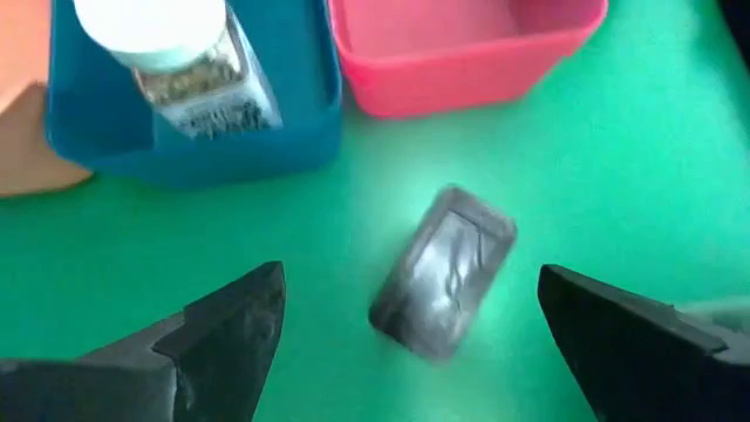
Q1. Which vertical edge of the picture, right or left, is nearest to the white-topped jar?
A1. left

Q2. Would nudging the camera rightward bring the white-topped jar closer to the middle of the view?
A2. no

